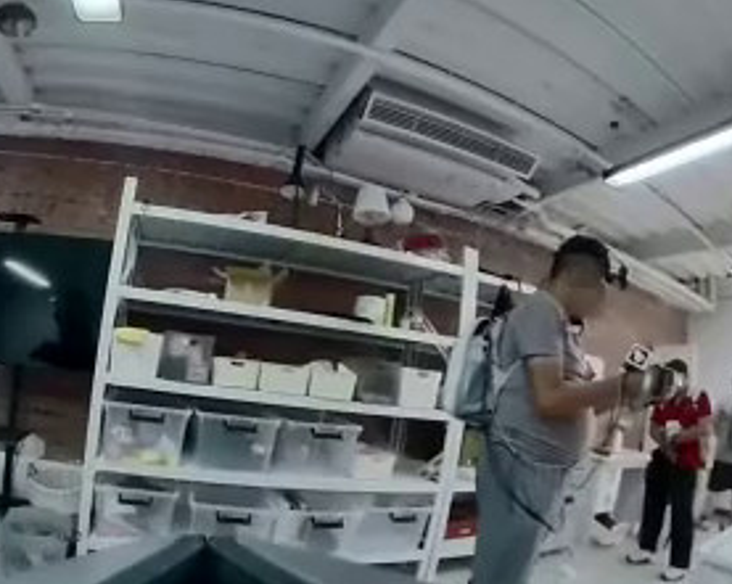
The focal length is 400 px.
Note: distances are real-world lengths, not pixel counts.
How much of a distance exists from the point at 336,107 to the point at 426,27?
0.672 metres

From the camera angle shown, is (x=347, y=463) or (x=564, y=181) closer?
(x=347, y=463)

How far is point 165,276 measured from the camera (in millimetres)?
2222

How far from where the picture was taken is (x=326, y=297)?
8.954ft

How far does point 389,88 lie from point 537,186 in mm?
1628

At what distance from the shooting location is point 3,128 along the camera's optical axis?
1.814 metres

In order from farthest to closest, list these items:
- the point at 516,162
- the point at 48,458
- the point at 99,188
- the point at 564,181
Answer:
the point at 564,181 → the point at 516,162 → the point at 99,188 → the point at 48,458

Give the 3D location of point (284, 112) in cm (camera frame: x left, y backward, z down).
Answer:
(49.4, -264.8, -124.3)

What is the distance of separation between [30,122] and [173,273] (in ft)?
4.814

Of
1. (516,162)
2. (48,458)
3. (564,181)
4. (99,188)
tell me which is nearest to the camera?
(48,458)

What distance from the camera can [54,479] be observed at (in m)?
1.552

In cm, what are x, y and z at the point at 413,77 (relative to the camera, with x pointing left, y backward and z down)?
(-33.6, -235.8, -124.6)

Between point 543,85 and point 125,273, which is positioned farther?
point 543,85

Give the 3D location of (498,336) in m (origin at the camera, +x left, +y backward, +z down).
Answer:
(-0.482, -1.518, 0.154)

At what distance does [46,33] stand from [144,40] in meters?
0.582

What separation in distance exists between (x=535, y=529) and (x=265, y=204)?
232.9cm

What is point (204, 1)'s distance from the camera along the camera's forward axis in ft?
5.480

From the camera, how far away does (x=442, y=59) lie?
2.194 m

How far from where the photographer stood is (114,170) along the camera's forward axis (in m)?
2.207

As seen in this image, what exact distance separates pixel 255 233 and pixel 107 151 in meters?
1.299

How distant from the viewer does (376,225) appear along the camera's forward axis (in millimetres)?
2427

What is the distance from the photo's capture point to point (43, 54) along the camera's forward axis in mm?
1716
